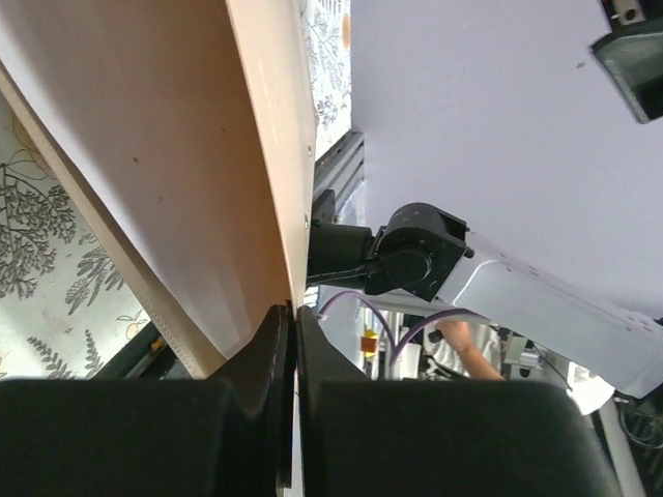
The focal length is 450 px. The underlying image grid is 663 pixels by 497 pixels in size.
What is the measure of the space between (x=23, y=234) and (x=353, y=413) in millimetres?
163

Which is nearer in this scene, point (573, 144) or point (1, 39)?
point (1, 39)

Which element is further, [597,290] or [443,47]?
[597,290]

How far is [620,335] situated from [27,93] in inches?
17.41

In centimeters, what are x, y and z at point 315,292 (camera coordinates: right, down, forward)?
(-2.0, 5.2, 52.3)

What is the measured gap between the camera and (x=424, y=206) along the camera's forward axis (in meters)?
0.430

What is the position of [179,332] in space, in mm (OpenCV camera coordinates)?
(-55, 31, 157)

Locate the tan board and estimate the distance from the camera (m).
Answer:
[169,155], 0.160 m

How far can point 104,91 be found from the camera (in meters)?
0.154

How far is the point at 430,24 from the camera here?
622 millimetres

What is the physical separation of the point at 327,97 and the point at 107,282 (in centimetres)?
37.3

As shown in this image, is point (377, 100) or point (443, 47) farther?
point (377, 100)

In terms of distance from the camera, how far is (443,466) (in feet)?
0.101

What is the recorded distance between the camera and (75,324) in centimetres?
17.8

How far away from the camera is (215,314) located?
0.529ft

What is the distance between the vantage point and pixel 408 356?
4.789ft

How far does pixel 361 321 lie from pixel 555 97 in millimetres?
477

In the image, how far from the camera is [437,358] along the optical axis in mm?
1483
